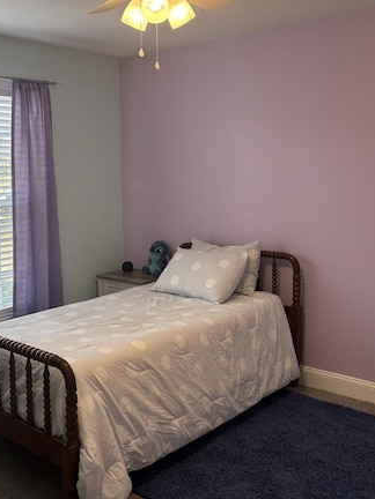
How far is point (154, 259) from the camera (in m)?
4.340
